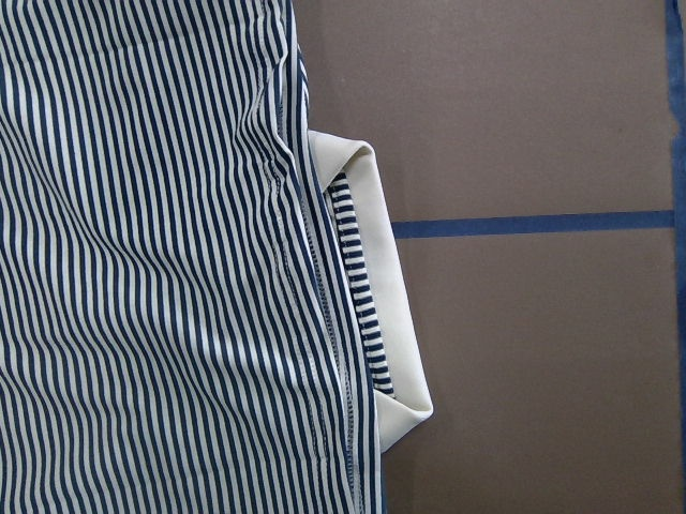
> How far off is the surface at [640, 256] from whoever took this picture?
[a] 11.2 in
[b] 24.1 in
[a]
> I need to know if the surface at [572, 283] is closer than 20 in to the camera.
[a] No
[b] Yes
[b]
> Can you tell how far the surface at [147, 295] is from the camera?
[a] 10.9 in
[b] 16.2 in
[a]
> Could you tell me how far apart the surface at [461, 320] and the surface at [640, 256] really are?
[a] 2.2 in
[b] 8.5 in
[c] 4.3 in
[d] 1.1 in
[c]
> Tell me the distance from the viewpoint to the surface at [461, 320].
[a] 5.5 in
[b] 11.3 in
[b]
